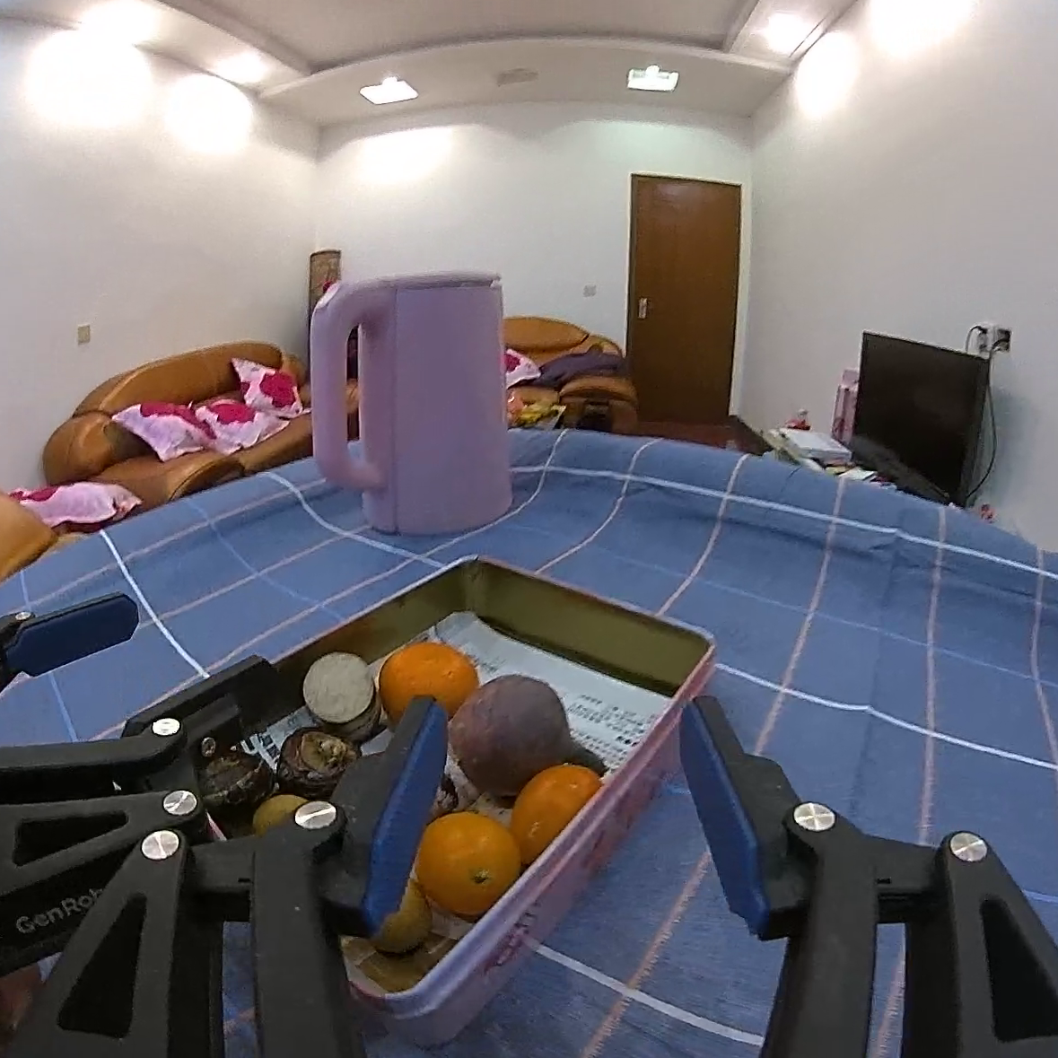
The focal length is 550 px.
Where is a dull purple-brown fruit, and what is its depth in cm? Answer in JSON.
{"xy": [511, 726], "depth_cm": 19.2}
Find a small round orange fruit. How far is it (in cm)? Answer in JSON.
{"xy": [466, 864], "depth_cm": 15.1}
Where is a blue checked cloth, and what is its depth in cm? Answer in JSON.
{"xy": [935, 674], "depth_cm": 27.6}
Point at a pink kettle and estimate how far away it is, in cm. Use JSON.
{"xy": [431, 471], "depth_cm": 43.5}
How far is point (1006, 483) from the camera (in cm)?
119.4
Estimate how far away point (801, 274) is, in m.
2.721
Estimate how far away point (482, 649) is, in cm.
30.2
